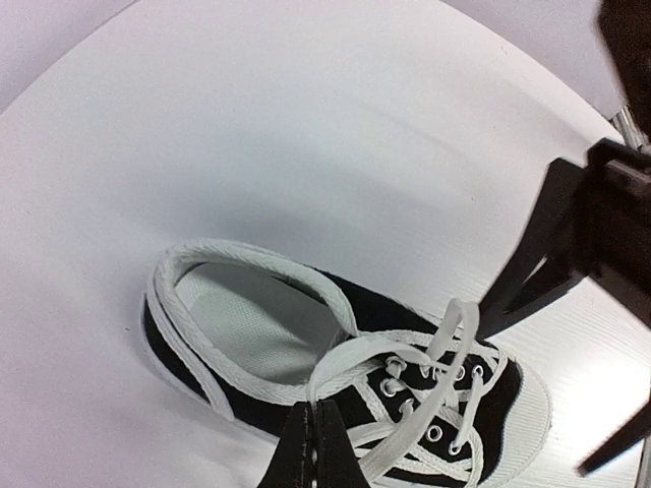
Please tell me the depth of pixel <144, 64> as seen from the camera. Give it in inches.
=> 9.4 in
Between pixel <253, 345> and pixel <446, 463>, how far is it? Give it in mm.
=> 113 mm
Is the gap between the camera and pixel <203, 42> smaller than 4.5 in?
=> no
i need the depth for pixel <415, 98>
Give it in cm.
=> 29.0 cm
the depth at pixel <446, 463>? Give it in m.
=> 0.135 m
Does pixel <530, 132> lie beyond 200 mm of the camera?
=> yes
